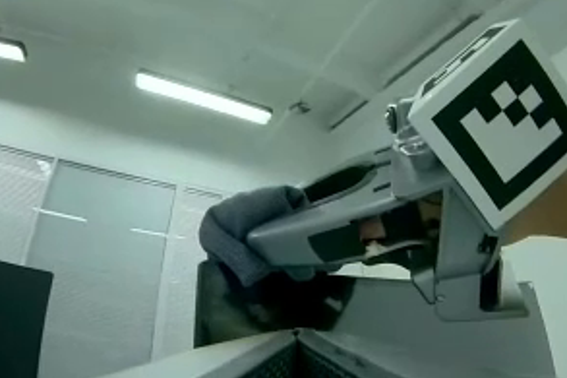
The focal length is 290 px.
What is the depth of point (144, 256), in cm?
235.0
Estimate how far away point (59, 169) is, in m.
2.235
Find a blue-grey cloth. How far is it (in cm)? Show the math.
Pixel: (227, 225)
Endpoints: (228, 267), (265, 188)
Size in the image = sqrt((265 - 228)**2 + (267 - 188)**2) = 87 px
True size ~ 5.6 cm
Distance = focal length * true size / size in the image = 290 * 5.6 / 87 = 18.7 cm
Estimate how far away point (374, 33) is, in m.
2.549
